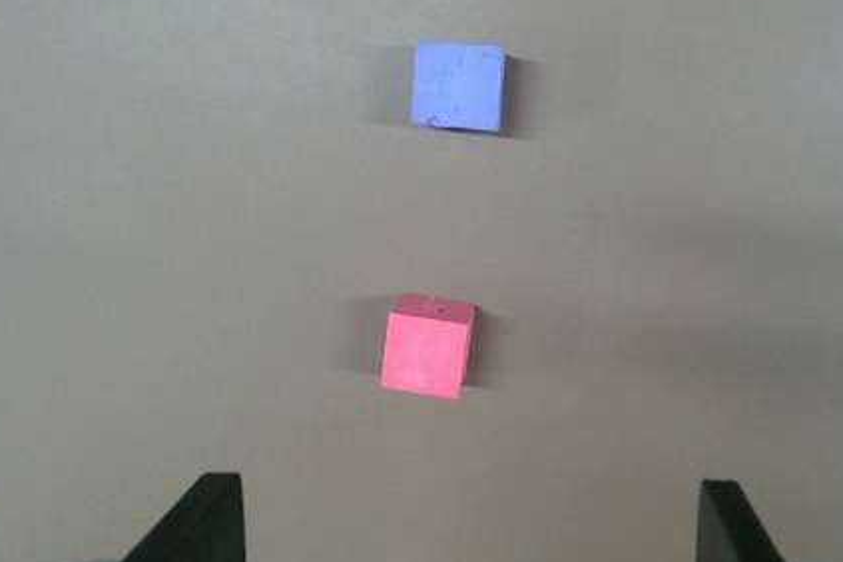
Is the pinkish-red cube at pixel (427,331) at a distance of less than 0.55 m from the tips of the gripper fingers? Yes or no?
yes
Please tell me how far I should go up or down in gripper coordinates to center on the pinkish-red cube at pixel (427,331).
down by 0.047 m
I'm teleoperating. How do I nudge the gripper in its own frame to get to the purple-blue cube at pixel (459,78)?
left by 0.033 m / up by 0.136 m / forward by 0.392 m
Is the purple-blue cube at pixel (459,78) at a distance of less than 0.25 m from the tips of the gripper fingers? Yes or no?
no
